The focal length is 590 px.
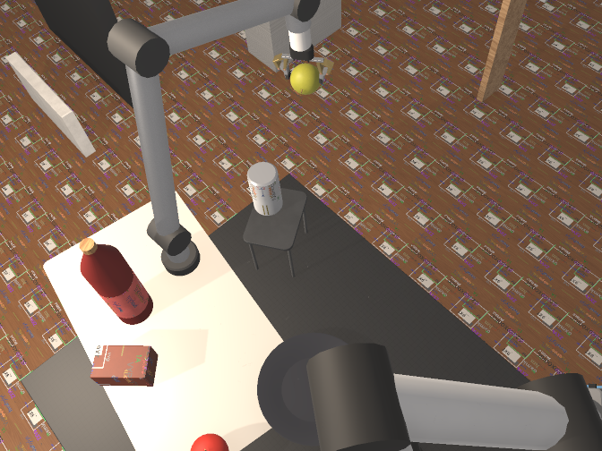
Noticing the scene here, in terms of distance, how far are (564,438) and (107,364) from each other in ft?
2.984

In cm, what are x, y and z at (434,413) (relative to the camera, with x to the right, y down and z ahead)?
(16.0, 22.7, 71.0)

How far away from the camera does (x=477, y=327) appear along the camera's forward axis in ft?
6.941

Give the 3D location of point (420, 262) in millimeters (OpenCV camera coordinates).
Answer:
(459, 143, 2265)

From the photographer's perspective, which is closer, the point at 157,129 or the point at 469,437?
the point at 469,437

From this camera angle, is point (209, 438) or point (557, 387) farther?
point (209, 438)

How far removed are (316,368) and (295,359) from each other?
0.622 metres

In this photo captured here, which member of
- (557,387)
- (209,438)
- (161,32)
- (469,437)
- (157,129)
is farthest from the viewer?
(209,438)

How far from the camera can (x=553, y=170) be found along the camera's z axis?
2445 mm

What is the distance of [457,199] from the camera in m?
2.402

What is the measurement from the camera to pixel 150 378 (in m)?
1.287

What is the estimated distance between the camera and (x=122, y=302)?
1.279 m

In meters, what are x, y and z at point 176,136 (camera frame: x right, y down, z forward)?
(-0.570, -0.409, 2.681)

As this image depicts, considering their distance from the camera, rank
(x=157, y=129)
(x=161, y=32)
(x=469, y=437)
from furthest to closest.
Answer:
(x=157, y=129)
(x=161, y=32)
(x=469, y=437)

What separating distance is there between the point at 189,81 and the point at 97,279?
1.866 meters

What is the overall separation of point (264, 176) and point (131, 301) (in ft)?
1.343

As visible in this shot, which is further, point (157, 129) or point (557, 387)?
point (157, 129)

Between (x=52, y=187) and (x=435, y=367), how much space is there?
1959 millimetres

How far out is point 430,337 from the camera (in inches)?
52.04

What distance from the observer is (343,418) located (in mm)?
654

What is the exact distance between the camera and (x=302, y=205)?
1.338 metres

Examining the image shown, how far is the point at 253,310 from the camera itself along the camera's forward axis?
1.384m

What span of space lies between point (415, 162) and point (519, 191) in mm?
434
